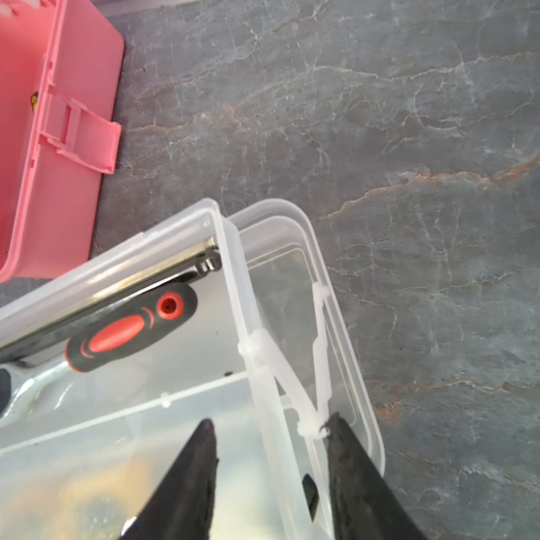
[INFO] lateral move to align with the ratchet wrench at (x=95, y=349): 0.097 metres left
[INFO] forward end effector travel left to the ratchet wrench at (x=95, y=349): 0.070 metres
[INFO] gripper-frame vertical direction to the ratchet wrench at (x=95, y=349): down
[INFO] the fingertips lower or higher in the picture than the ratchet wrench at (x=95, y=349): lower
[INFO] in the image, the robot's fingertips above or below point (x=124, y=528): above
